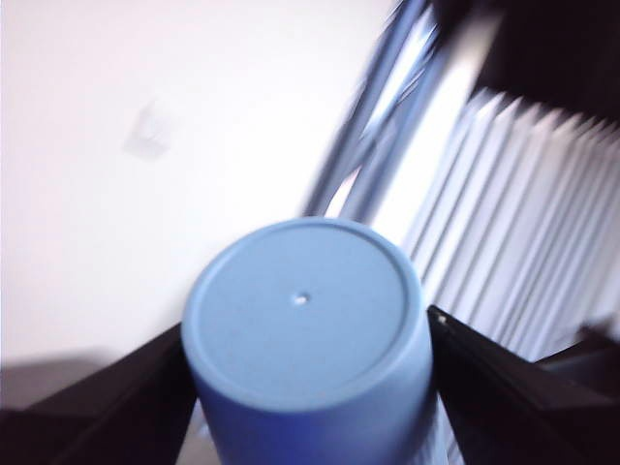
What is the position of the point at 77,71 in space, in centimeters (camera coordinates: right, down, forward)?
(-35.3, -23.9, 65.3)

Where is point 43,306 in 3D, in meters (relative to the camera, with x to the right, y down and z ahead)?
(-0.487, 0.131, 0.785)

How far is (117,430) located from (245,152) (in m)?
0.977

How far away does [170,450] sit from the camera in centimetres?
10.5

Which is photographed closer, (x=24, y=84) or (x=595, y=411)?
(x=595, y=411)

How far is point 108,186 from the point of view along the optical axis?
783mm

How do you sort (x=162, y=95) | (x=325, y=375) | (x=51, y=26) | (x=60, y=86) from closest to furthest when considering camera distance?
1. (x=325, y=375)
2. (x=51, y=26)
3. (x=60, y=86)
4. (x=162, y=95)

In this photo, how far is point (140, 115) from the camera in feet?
2.529

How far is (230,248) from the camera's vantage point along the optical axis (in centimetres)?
11.3

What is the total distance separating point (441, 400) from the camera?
120 millimetres

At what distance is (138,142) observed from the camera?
0.790m

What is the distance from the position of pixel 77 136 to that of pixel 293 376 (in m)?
0.741

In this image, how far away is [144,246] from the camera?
91.6cm

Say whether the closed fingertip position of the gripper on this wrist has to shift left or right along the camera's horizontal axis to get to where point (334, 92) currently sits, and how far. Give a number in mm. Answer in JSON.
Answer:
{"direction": "right", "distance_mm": 48}

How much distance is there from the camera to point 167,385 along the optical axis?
0.330 feet

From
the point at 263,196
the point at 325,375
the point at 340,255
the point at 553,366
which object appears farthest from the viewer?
the point at 263,196

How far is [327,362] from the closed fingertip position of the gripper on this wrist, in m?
0.043

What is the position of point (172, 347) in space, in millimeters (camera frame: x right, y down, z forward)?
(-34, 27, 104)

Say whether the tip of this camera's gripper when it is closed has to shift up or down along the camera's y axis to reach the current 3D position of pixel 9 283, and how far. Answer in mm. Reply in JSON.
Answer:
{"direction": "down", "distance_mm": 54}

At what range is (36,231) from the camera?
0.714 meters

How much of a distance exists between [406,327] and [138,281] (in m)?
0.948

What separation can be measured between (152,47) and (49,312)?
19.82 inches

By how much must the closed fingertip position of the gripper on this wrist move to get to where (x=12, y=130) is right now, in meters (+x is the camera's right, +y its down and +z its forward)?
(-0.431, -0.172, 0.490)

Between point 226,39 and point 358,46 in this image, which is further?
point 358,46

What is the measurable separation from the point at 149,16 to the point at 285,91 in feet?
1.249

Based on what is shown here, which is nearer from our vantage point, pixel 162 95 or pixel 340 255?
pixel 340 255
